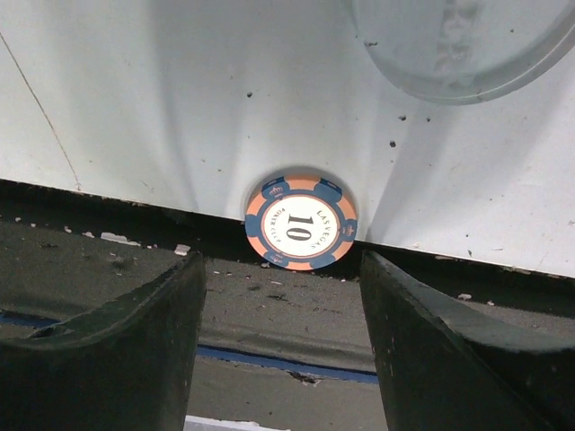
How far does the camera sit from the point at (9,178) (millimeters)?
137
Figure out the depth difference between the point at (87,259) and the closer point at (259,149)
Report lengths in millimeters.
30
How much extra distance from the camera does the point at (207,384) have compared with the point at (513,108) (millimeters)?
83
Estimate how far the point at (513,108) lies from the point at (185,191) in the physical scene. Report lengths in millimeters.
107
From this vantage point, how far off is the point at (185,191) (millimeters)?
136
